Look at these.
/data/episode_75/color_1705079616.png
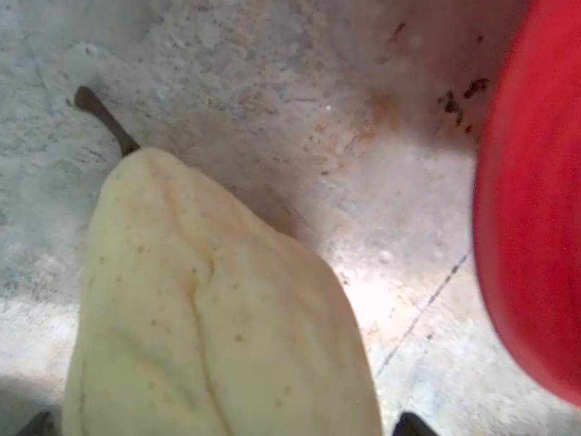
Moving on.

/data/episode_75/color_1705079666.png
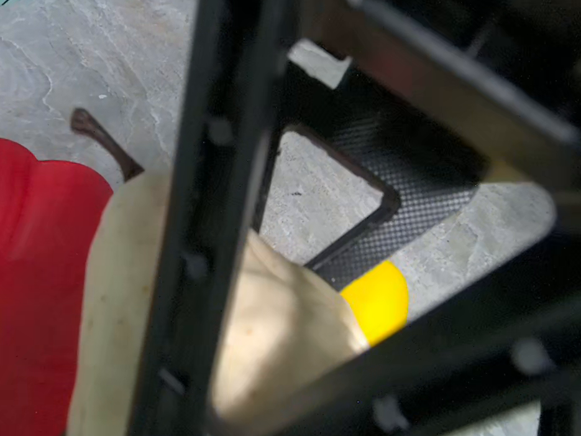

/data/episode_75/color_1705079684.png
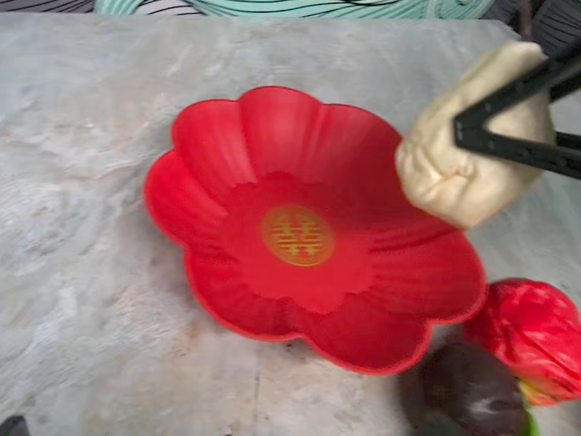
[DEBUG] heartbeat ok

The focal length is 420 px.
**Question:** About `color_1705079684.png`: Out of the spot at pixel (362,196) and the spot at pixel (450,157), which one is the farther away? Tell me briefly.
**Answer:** Looks like the spot at pixel (362,196).

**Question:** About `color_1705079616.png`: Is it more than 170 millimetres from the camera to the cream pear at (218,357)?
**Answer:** No

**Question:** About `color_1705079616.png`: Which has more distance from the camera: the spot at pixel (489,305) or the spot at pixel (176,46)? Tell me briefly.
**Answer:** That's the spot at pixel (176,46).

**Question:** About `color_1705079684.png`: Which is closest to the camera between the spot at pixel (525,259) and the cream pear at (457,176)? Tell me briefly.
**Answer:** The cream pear at (457,176).

